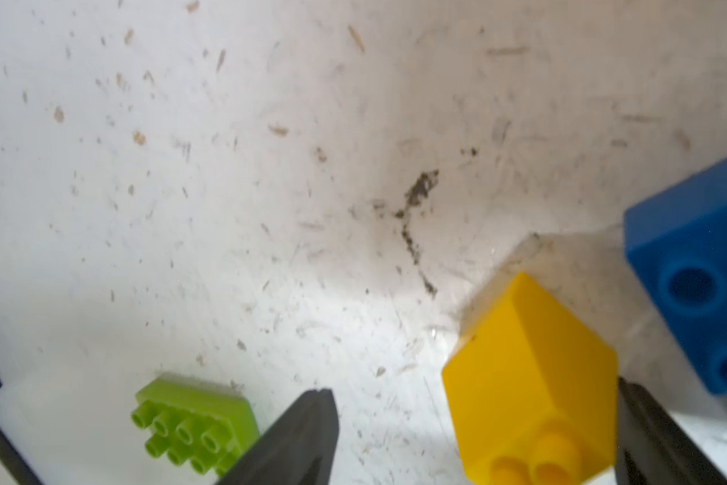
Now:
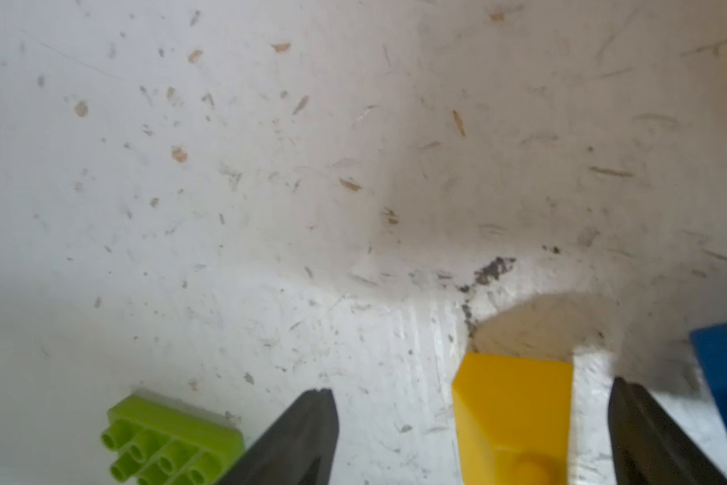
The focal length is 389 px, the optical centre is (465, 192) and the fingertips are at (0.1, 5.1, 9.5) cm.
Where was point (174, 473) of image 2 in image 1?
[192, 442]
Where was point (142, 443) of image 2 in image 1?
[164, 418]
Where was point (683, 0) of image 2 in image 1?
out of view
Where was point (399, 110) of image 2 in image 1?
[302, 40]
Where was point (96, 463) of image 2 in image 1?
[136, 444]
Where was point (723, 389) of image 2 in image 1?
[637, 249]
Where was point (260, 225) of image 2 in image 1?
[216, 191]
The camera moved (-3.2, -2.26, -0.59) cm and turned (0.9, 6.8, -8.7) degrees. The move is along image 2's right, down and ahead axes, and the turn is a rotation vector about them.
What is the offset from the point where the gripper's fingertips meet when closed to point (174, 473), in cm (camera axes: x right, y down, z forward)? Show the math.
In image 1: (192, 442)
Lens distortion: small
Without the rotation = (192, 442) rotated by (-0.9, -6.8, 8.7) degrees = (72, 425)
Parallax in x = 72 - 174 = -102 px
Pixels from centre = 72 - 465 = -393 px
Depth = (focal length * move right - pixels from centre * move ahead) / parallax = (389 * (-3.2) - (-393) * (-0.59)) / (-102) = (-1244.8 - 231.87) / (-102) = -1476.67 / (-102) = 14.5 cm
Right of the camera ~ -10.9 cm
Down from the camera ~ 9.8 cm
From the fingertips = (right, down, depth) - fingertips = (-10.9, 9.8, 14.5) - (0.1, 5.1, 9.5) = (-11.0, 4.7, 5.0) cm
If I closed now, would that point be between the fingertips? no
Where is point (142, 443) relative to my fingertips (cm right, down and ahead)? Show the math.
In image 1: (164, 418)
Lens distortion: small
Without the rotation = (164, 418) rotated by (-0.9, -6.8, 8.7) degrees = (42, 395)
Parallax in x = 42 - 142 = -100 px
Pixels from centre = 42 - 465 = -423 px
Depth = (focal length * move right - pixels from centre * move ahead) / parallax = (389 * (-3.2) - (-423) * (-0.59)) / (-100) = (-1244.8 - 249.57) / (-100) = -1494.37 / (-100) = 14.9 cm
Right of the camera ~ -12.4 cm
Down from the camera ~ 9.0 cm
From the fingertips = (right, down, depth) - fingertips = (-12.4, 9.0, 14.9) - (0.1, 5.1, 9.5) = (-12.5, 3.9, 5.4) cm
If I closed now, would that point be between the fingertips? no
